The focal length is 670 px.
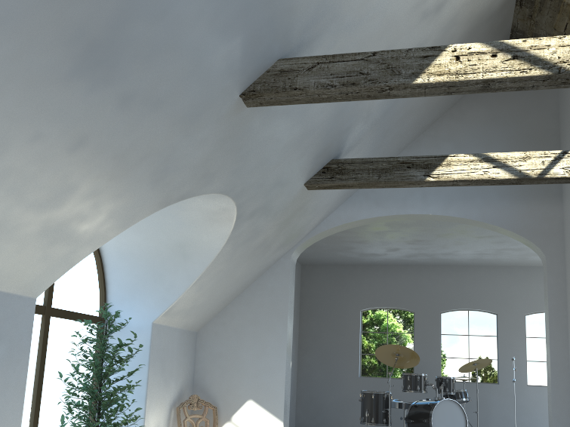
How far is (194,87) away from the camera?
384 centimetres

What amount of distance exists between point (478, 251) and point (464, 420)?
2.66 m

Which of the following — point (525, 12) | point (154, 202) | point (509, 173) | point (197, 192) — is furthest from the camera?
point (525, 12)

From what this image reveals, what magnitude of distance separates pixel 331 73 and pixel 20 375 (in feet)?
9.04

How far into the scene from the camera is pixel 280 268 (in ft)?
23.8

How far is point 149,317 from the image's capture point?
6221mm

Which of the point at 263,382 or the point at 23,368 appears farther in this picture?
the point at 263,382

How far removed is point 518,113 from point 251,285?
3.33 metres

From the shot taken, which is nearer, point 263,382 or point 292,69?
point 292,69

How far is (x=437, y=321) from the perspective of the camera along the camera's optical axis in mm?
11745

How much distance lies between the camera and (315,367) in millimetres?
12028

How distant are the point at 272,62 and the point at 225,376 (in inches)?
157

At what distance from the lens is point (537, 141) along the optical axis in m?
6.96

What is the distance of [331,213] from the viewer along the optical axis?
7.27 metres

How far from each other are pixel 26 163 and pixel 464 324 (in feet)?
31.9

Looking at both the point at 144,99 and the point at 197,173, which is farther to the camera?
the point at 197,173

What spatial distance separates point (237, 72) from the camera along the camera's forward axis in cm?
403

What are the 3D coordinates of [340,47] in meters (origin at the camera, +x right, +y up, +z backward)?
(0.37, 1.14, -4.63)

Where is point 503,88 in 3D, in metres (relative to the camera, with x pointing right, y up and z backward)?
(1.28, 0.73, -4.00)

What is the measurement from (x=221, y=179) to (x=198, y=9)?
174 cm

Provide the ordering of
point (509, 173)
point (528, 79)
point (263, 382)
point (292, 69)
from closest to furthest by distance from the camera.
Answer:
1. point (528, 79)
2. point (292, 69)
3. point (509, 173)
4. point (263, 382)

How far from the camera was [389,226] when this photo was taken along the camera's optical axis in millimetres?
9154

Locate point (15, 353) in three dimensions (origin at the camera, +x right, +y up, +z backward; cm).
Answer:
(-173, -90, -420)
